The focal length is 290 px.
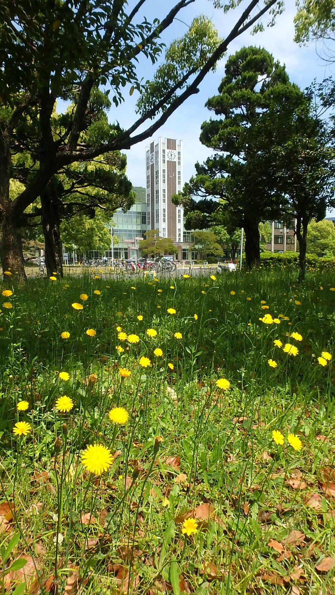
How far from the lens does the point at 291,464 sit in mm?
1335

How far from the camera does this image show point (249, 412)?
169 cm

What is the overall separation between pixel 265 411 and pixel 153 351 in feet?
3.22

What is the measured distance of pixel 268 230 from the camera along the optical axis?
163ft

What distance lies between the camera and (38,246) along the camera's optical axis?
25828mm

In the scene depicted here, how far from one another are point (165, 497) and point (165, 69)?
23.0 feet

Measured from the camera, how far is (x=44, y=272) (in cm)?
1582

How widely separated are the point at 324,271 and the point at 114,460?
311 inches

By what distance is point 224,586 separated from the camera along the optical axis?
2.77ft

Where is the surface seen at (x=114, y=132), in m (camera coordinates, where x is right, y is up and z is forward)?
(-1.53, 4.77, 8.27)

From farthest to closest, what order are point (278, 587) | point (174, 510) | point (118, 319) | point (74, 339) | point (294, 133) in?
1. point (294, 133)
2. point (118, 319)
3. point (74, 339)
4. point (174, 510)
5. point (278, 587)

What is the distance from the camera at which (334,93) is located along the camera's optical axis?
6531 millimetres

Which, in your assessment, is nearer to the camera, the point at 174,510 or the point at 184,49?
the point at 174,510

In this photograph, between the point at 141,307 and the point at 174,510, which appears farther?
the point at 141,307

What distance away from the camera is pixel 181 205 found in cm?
1520

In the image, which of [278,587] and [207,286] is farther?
[207,286]

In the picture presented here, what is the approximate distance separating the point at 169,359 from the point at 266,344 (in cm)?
87

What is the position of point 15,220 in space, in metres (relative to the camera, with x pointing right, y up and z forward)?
(-3.45, 1.76, 6.51)

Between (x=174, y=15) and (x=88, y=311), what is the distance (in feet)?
19.1

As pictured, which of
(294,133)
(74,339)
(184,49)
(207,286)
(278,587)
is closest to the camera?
(278,587)

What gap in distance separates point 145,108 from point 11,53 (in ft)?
10.8

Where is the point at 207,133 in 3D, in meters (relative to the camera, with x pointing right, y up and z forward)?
(2.08, 8.52, 14.93)

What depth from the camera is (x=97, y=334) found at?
259 cm
